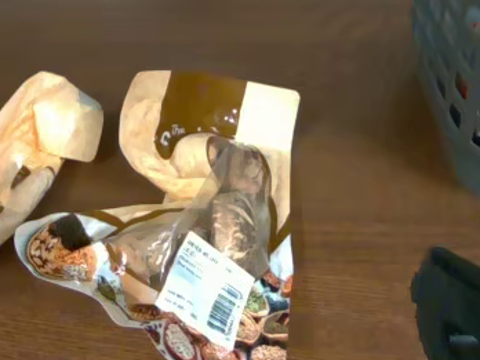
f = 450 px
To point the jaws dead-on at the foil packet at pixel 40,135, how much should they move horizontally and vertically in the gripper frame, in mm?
left 114 mm and down 88 mm
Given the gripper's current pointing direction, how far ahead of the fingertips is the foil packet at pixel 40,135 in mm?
approximately 223 mm
